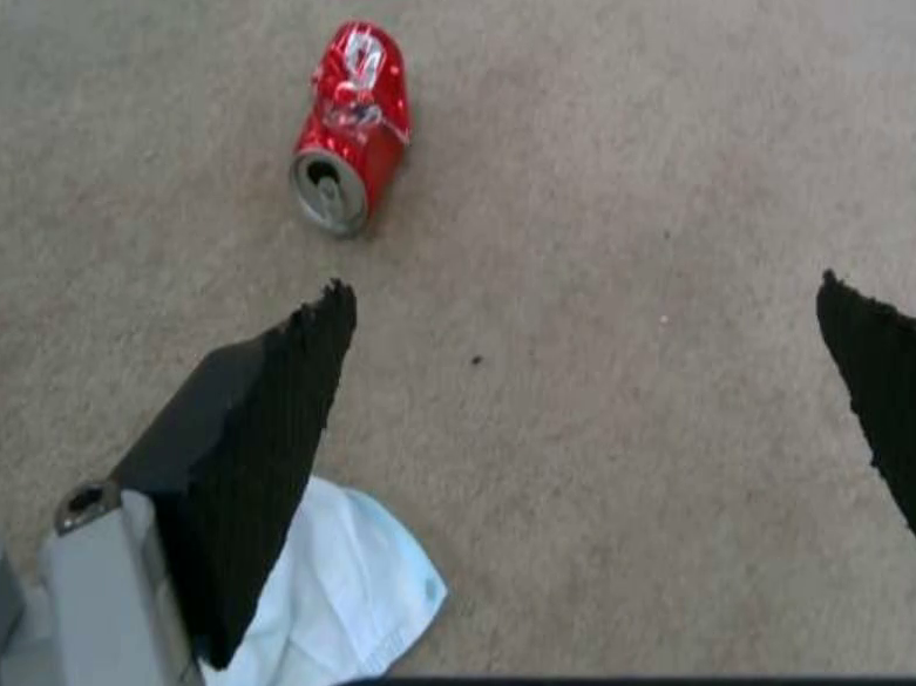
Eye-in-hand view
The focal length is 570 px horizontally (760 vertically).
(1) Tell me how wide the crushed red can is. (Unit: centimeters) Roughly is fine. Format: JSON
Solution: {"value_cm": 7}
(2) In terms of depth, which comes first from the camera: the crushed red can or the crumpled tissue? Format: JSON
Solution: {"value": "crumpled tissue"}
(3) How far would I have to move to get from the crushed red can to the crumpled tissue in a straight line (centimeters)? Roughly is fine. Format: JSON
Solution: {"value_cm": 24}
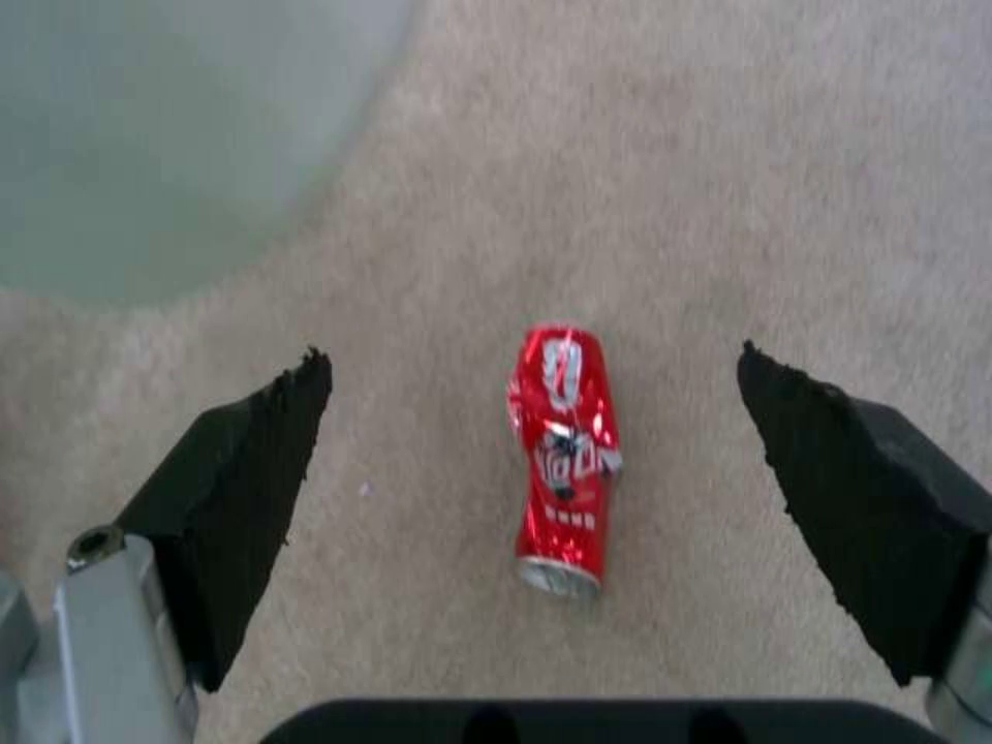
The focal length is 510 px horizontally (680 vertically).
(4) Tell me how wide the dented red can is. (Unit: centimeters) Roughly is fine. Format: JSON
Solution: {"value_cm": 6}
